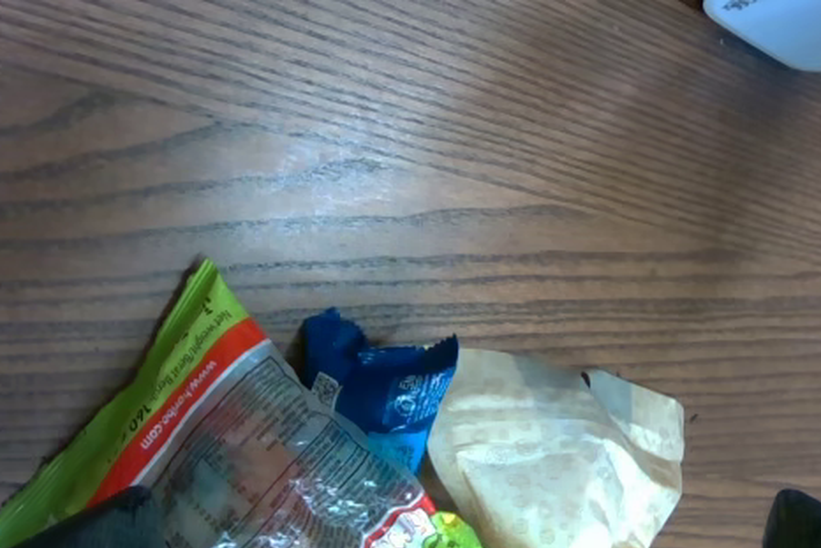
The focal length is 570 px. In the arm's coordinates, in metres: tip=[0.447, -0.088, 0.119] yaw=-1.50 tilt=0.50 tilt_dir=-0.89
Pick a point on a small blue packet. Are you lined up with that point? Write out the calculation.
Small blue packet: at (379, 385)
Where the gripper would land: (323, 371)
Offset right in the picture ≈ 0.015 m
Offset up in the picture ≈ -0.003 m
Picture right, in the arm's axes = (cos(yaw), sin(yaw)) = (cos(-1.50), sin(-1.50)) = (0.071, -0.997)
Picture up, in the arm's axes = (-sin(yaw), cos(yaw)) = (0.997, 0.071)
Move = offset right * picture right + offset up * picture up = 0.015 * (0.071, -0.997) + (-0.003) * (0.997, 0.071) = (-0.002, -0.015) m
Goal = tip + move = (0.447, -0.088) + (-0.002, -0.015) = (0.445, -0.103) m
Length of the move = sqrt((-0.002)^2 + (-0.015)^2) = 0.015 m
Lined up (within 0.02 m)? 0.015 < 0.02, so yes
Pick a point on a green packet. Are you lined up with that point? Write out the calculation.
Green packet: at (314, 547)
Where the gripper would land: (323, 371)
Offset right in the picture ≈ -0.010 m
Offset up in the picture ≈ -0.042 m
Picture right, in the arm's axes = (cos(yaw), sin(yaw)) = (cos(-1.50), sin(-1.50)) = (0.071, -0.997)
Picture up, in the arm's axes = (-sin(yaw), cos(yaw)) = (0.997, 0.071)
Move = offset right * picture right + offset up * picture up = -0.010 * (0.071, -0.997) + (-0.042) * (0.997, 0.071) = (-0.043, 0.007) m
Goal = tip + move = (0.447, -0.088) + (-0.043, 0.007) = (0.404, -0.081) m
Length of the move = sqrt((-0.043)^2 + 0.007^2) = 0.044 m
Lined up (within 0.02 m)? 0.044 >= 0.02, so no
